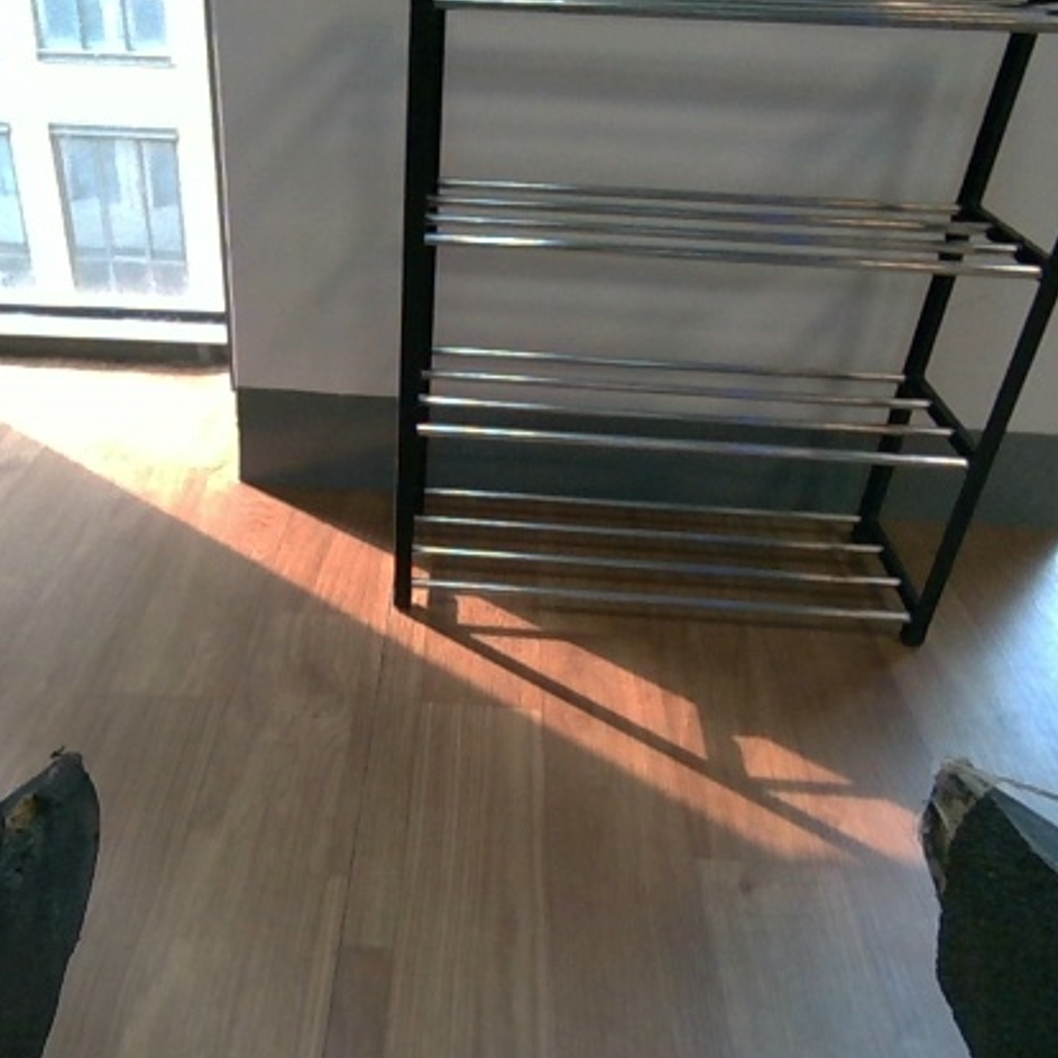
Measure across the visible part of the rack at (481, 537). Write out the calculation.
Actual size ≈ 51.8 cm
Opposite edges: (405, 279), (1056, 296)
Size in the image = sqrt((1056 - 405)^2 + (296 - 279)^2) = 651 px
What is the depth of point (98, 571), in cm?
102.5
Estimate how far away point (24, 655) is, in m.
0.909
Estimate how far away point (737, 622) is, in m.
0.954
